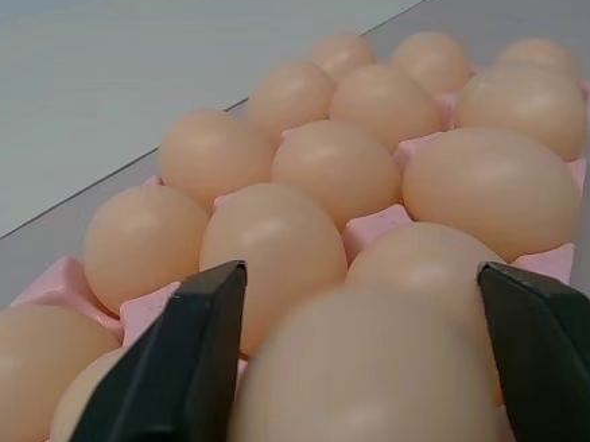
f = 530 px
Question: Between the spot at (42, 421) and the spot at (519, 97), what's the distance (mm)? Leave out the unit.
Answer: 155

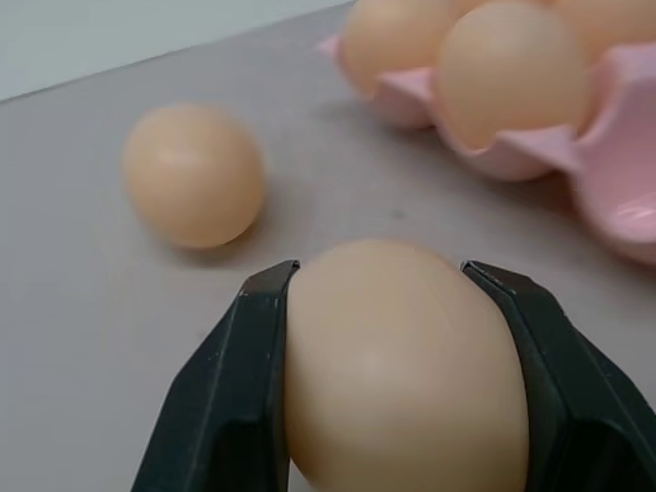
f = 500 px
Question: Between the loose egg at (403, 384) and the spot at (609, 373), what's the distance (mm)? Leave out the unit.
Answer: 27

